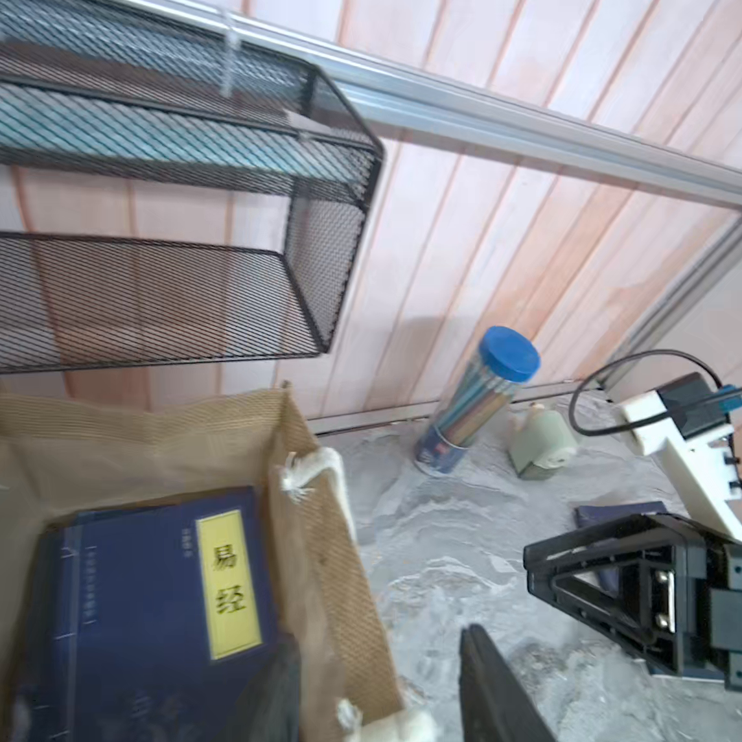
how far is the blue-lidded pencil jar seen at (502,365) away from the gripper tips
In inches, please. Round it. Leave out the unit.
15
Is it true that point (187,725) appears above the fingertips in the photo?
no
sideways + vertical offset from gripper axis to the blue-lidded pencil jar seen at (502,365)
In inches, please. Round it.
5 to the right, 3 down
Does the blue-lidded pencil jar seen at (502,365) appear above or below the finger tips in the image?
above
